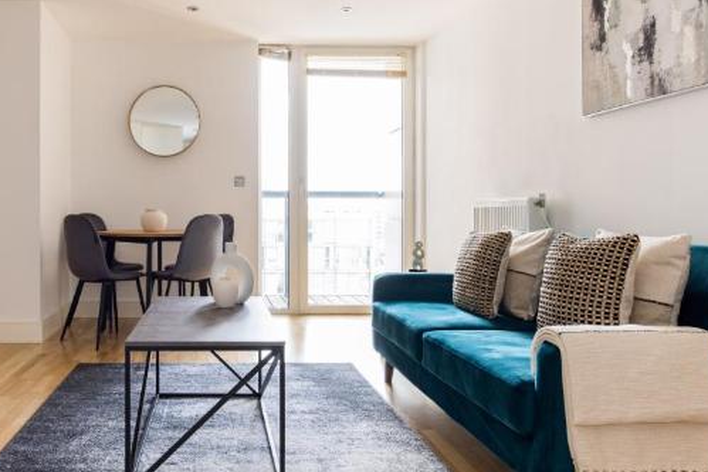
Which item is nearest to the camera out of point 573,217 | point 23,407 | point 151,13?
point 23,407

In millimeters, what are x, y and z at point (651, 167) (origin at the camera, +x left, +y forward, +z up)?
(-1238, 3035, 303)

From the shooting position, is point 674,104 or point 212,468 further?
point 674,104

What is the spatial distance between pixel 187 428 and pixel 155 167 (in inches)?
127

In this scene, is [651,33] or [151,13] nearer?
[651,33]

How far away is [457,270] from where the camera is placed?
3449mm

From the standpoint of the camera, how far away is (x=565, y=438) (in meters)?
1.89

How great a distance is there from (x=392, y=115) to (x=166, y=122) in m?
2.08

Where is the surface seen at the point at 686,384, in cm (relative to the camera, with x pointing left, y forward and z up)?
(-85, 191, -39)

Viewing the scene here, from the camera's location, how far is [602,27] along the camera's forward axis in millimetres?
3271

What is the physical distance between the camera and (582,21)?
345cm

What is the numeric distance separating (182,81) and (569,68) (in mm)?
3195

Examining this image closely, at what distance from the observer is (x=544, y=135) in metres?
3.89

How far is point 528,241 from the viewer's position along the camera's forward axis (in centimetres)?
322

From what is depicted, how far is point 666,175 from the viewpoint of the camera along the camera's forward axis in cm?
295

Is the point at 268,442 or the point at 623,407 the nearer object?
the point at 623,407

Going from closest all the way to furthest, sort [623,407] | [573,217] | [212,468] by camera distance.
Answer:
[623,407]
[212,468]
[573,217]

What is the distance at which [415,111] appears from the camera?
19.5ft

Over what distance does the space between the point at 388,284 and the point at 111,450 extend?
1804 millimetres

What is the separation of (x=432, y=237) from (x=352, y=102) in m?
1.42

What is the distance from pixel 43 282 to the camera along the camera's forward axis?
4.26 metres

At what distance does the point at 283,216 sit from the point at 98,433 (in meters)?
3.43

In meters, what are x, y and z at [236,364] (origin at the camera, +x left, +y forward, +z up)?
(0.71, 3.72, -0.76)
